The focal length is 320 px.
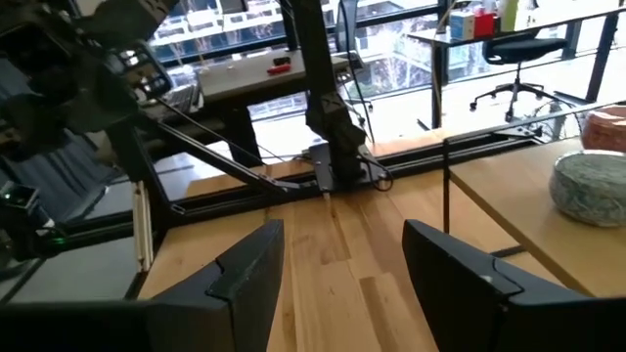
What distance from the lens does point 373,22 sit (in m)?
3.299

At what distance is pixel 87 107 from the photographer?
310 millimetres

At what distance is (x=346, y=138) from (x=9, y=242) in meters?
0.649

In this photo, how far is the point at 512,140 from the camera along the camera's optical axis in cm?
63.4

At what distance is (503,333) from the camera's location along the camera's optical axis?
0.058 meters

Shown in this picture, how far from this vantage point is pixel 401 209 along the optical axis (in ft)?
1.748

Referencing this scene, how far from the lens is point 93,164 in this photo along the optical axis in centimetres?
289.2

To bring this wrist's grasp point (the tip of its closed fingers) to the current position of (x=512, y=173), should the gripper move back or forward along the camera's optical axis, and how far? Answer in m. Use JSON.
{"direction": "forward", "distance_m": 0.204}

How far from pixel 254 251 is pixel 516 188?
29.3cm

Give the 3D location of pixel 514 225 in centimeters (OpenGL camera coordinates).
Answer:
(15.7, -4.0, -25.2)

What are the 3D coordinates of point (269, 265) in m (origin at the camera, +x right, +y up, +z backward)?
(-0.013, -0.024, -0.082)

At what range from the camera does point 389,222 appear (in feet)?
1.668

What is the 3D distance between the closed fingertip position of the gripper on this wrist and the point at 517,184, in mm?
257

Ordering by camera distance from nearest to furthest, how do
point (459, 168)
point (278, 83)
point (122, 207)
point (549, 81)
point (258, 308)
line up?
point (258, 308) → point (459, 168) → point (278, 83) → point (122, 207) → point (549, 81)

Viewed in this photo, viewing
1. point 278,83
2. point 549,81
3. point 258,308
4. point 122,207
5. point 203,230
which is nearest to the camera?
point 258,308

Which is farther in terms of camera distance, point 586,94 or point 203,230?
point 586,94

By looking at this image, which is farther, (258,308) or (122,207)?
(122,207)

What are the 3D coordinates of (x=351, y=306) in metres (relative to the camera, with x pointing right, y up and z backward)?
(0.040, -0.161, -0.385)

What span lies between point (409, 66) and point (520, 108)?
122.8 cm

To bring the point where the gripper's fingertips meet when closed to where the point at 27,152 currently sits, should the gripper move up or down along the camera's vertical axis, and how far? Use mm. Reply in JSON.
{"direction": "up", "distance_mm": 41}

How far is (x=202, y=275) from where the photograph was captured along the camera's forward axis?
2.59 inches

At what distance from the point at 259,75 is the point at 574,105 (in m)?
2.845

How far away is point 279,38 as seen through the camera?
3.213 metres

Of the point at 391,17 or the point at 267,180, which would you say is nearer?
the point at 267,180

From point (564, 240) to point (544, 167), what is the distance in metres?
0.107

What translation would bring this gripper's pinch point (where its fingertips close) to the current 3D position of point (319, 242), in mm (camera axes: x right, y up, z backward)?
(-10, -88, -386)

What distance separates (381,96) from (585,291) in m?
3.646
